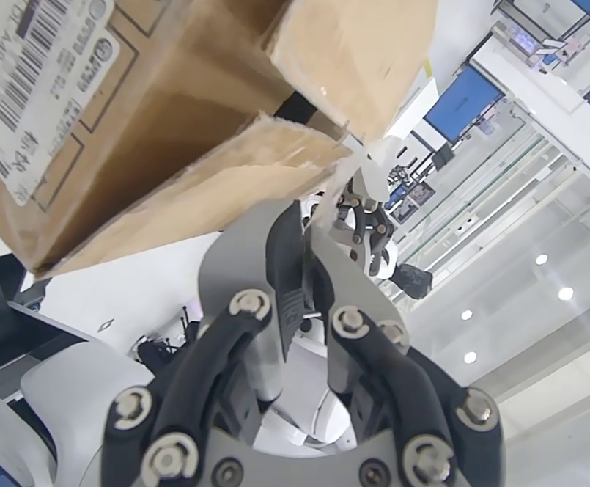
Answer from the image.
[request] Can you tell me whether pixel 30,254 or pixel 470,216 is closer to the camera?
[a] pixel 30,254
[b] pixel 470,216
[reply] [a]
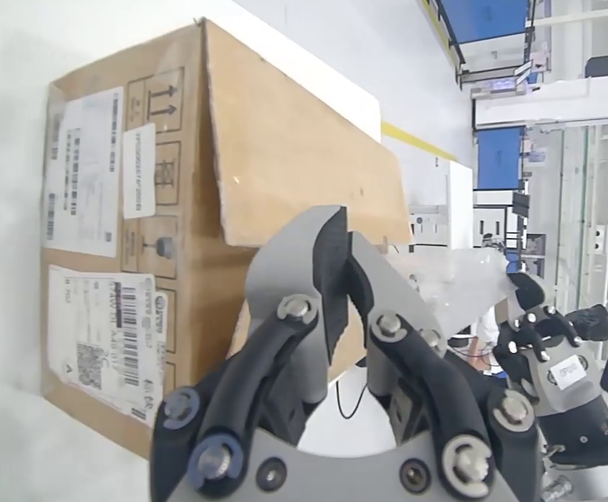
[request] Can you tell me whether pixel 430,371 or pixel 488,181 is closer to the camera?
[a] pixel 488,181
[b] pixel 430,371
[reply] [b]
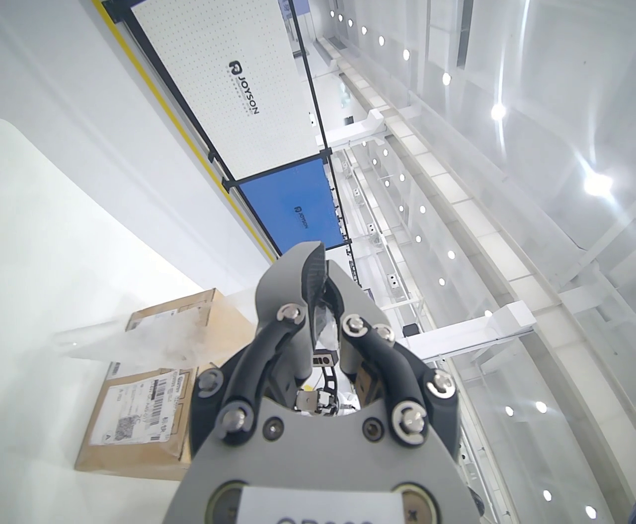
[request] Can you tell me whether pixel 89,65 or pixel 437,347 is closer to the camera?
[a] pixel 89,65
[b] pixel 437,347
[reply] [a]
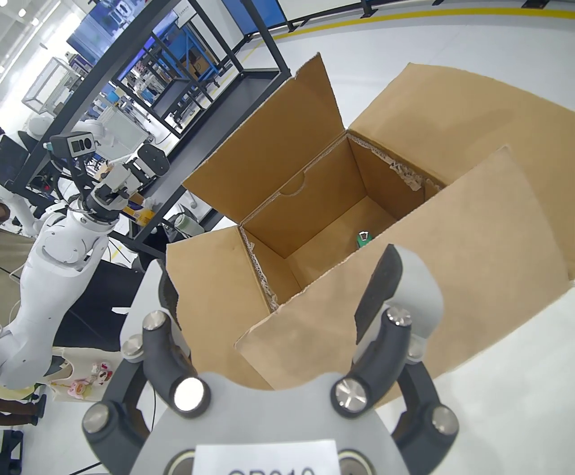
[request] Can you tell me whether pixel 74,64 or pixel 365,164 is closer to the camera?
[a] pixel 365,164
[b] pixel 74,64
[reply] [a]
